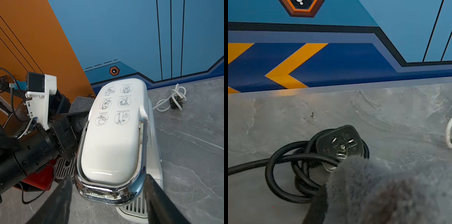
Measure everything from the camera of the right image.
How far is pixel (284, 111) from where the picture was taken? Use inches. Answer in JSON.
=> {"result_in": 14.8}
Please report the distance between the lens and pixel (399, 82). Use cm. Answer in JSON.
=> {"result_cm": 43.7}
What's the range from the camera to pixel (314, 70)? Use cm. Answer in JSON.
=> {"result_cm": 41.5}
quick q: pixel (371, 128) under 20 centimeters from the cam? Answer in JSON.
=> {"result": false}
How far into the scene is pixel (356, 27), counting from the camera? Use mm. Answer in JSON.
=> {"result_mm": 374}
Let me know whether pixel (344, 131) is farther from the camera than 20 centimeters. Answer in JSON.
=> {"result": true}
